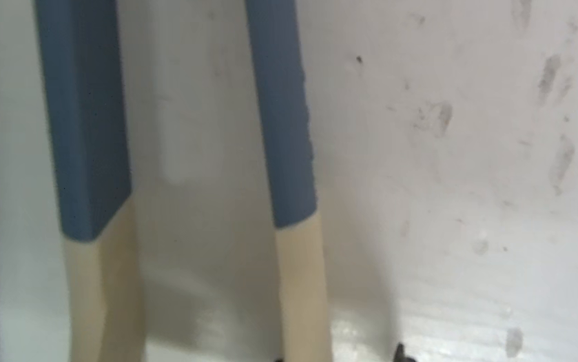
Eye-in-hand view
So how far away from us is pixel column 364, row 21 in this picture? Reply in plain English.
7.9 cm from the camera.
Tell me how far into the scene pixel column 450, row 195 sits, measured from the camera. Reply in plain English.
Estimated at 8.9 cm.
Estimate, in the real 3D scene, the distance from pixel column 364, row 61 to pixel column 364, row 21. Reply in plain English.
Roughly 0.7 cm.
distance from pixel column 342, row 318 to pixel column 450, row 195? Reply in plain English.
Estimated: 3.3 cm.
what depth is pixel column 364, row 61 at
Reply in plain English.
Looks like 8.1 cm.
depth of pixel column 342, row 318
Reply in plain English.
The depth is 10.0 cm.
